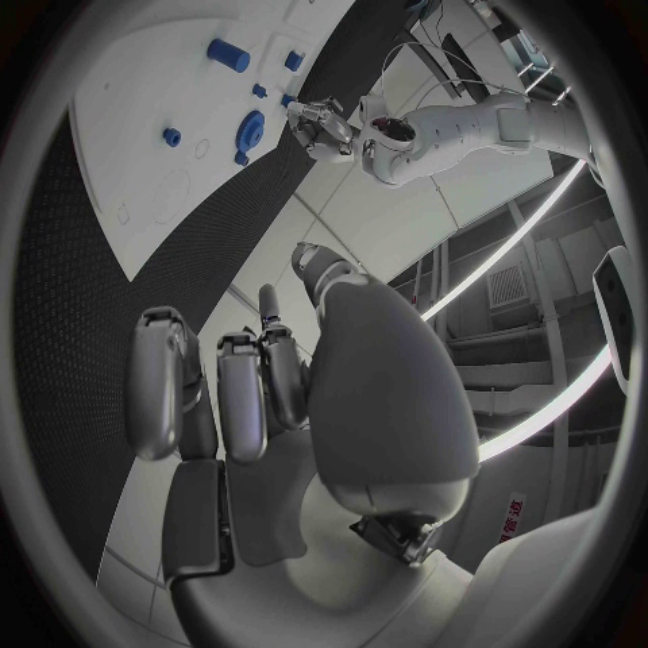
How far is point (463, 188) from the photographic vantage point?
3.643 feet

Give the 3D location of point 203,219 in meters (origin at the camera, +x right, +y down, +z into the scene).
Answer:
(-0.224, -0.162, 0.287)

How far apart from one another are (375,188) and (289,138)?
1.155 meters

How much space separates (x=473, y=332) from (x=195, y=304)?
3298 mm

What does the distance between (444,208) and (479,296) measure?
1.850 meters

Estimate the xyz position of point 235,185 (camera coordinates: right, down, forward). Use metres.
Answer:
(-0.181, -0.240, 0.325)

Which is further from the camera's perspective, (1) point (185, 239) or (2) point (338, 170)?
(2) point (338, 170)

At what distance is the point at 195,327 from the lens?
1.976 feet

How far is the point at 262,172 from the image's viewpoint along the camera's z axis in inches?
16.05

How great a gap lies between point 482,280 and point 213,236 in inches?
136.11

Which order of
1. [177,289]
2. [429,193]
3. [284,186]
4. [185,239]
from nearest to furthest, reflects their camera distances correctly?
[185,239] < [177,289] < [284,186] < [429,193]

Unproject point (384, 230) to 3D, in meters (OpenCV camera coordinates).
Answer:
(0.569, -0.666, 1.471)

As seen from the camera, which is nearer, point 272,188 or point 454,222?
point 272,188

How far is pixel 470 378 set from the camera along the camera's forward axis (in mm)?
1701

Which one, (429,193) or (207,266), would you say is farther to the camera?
(429,193)

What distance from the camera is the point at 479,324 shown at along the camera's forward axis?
7.186 ft

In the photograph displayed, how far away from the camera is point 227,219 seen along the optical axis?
0.398 metres

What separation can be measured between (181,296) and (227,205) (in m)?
0.209

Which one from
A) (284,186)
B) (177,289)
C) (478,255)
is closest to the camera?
(177,289)

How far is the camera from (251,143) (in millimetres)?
230

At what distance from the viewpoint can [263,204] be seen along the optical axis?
61.6 cm

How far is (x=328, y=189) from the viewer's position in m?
1.342

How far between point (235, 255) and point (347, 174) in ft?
3.860
